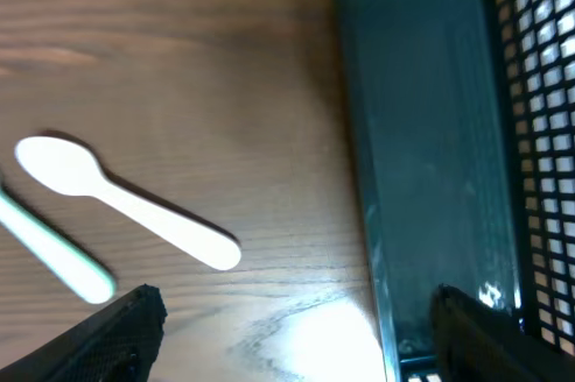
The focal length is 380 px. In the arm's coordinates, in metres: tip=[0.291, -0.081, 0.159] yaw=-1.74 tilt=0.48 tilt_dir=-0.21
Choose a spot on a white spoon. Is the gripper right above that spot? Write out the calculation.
White spoon: at (60, 162)
Where the gripper would land: (284, 227)
Error right in the picture ≈ -0.154 m
Error up in the picture ≈ 0.043 m
Picture right, in the arm's axes = (cos(yaw), sin(yaw)) = (cos(-1.74), sin(-1.74)) = (-0.168, -0.986)
Picture up, in the arm's axes = (-sin(yaw), cos(yaw)) = (0.986, -0.168)
Move = error right × picture right + error up × picture up = -0.154 × (-0.168, -0.986) + 0.043 × (0.986, -0.168) = (0.068, 0.145) m
Goal = tip + move = (0.291, -0.081) + (0.068, 0.145) = (0.359, 0.064) m
Distance to move = √(0.068² + 0.145²) = 0.160 m
Lined up (within 0.02 m)? 0.160 ≥ 0.02, so no
